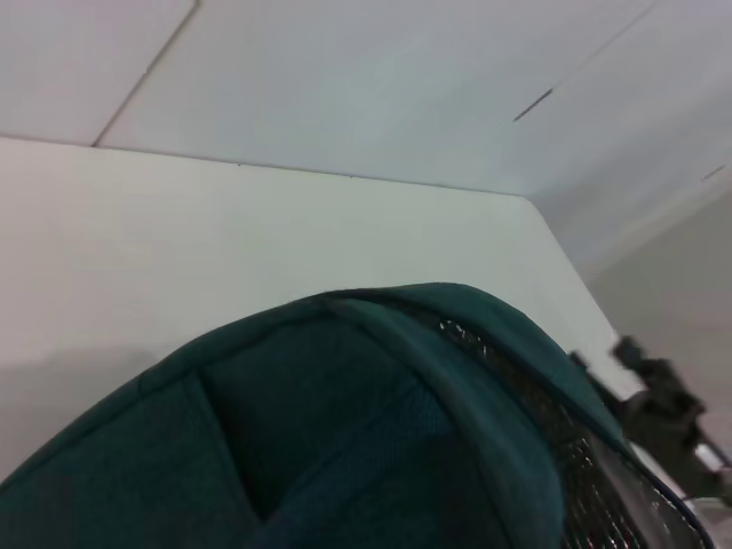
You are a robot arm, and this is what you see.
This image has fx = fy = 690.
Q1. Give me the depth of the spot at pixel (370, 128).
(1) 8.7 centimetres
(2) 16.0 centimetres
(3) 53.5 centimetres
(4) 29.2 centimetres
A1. (3) 53.5 centimetres

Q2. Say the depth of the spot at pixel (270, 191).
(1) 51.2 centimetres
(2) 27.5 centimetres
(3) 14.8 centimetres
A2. (1) 51.2 centimetres

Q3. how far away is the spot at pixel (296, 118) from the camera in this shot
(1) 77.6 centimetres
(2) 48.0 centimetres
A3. (2) 48.0 centimetres

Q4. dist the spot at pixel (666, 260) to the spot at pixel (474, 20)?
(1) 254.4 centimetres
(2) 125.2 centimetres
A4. (2) 125.2 centimetres

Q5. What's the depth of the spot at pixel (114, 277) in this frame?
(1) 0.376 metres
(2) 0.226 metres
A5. (1) 0.376 metres

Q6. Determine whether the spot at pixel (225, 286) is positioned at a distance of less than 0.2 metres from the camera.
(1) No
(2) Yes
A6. (1) No

